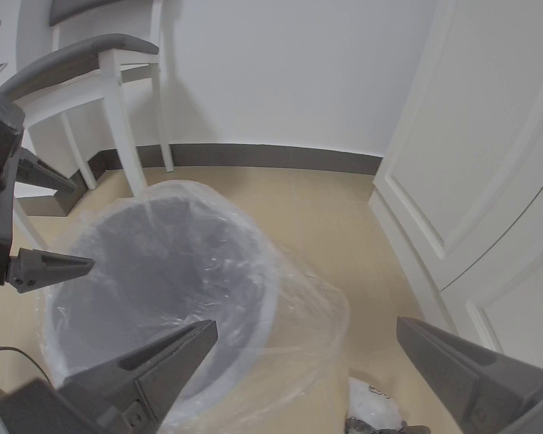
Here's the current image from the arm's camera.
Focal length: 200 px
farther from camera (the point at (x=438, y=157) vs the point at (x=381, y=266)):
point at (x=381, y=266)
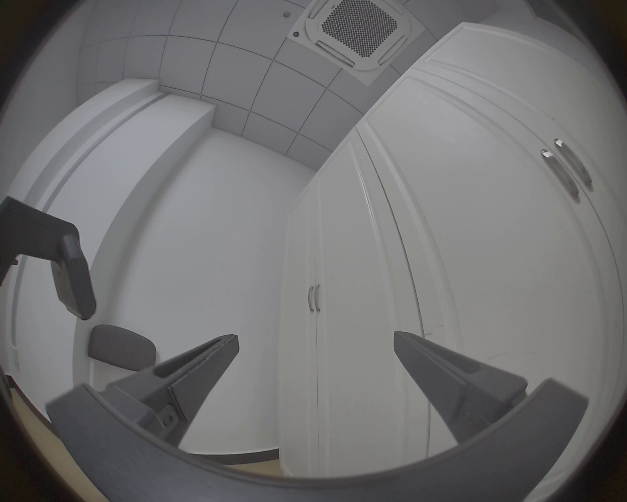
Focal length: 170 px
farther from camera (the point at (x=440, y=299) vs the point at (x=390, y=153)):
point at (x=390, y=153)
